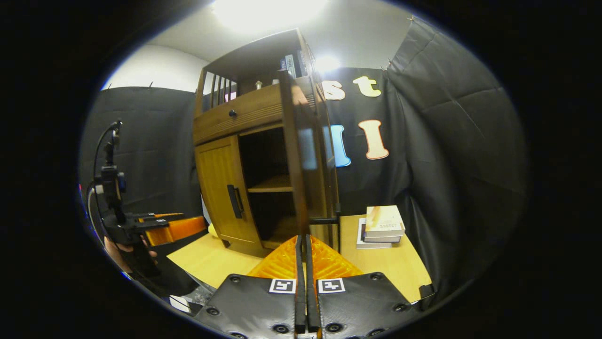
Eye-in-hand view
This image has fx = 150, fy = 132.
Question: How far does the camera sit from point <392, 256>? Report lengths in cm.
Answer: Estimated at 44.9 cm.

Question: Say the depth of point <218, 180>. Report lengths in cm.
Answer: Estimated at 52.8 cm.

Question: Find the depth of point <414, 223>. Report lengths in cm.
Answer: 78.3 cm or so.

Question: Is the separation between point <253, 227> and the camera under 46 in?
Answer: Yes

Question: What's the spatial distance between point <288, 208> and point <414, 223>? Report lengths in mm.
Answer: 892 mm or so.

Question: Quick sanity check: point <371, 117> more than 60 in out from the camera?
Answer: No

